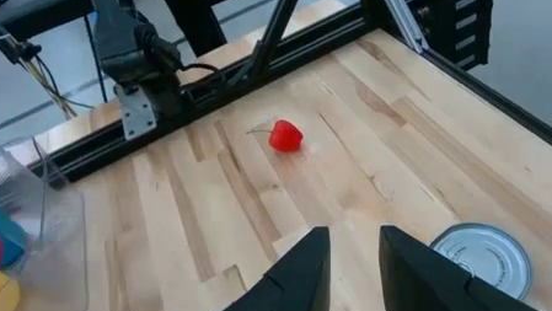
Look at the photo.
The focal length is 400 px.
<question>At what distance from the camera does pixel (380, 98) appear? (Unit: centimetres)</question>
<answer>54.4 centimeters.</answer>
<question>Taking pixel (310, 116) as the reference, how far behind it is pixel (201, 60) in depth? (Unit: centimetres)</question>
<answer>19.9 centimeters.</answer>
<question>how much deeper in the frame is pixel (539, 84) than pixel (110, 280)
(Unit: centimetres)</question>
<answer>97.5 centimeters.</answer>
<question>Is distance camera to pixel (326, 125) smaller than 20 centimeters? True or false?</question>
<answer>False.</answer>
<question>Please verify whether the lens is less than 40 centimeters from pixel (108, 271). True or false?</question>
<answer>False.</answer>
